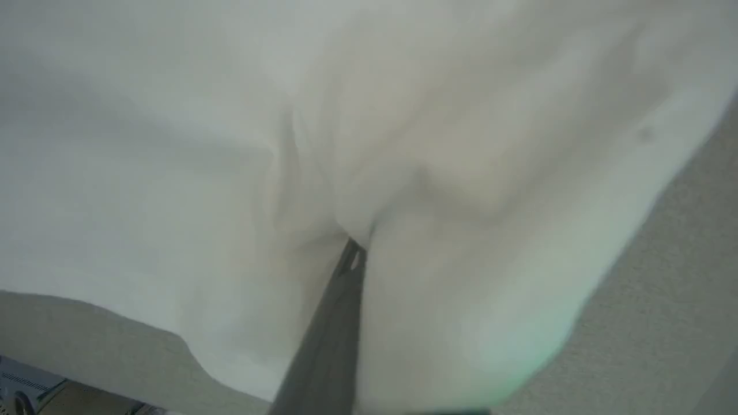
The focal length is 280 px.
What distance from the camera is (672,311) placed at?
5.94 inches

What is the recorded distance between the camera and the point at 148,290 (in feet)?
0.459

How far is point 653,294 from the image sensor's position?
148 mm

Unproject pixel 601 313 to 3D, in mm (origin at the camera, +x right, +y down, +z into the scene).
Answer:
(125, 58, 150)

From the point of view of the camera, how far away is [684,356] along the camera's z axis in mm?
157

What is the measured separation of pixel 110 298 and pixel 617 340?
275 millimetres

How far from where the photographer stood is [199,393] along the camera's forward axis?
6.15 inches

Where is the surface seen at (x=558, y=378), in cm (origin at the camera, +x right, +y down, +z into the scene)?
(10.8, 9.8, 15.8)

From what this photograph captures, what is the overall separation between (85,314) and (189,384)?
0.066 metres

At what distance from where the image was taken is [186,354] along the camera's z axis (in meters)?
0.150

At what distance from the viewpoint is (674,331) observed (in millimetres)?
154

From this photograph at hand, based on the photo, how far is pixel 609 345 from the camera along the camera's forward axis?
0.155m

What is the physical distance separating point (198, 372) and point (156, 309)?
4.3 cm

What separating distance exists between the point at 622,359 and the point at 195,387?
24.3 cm
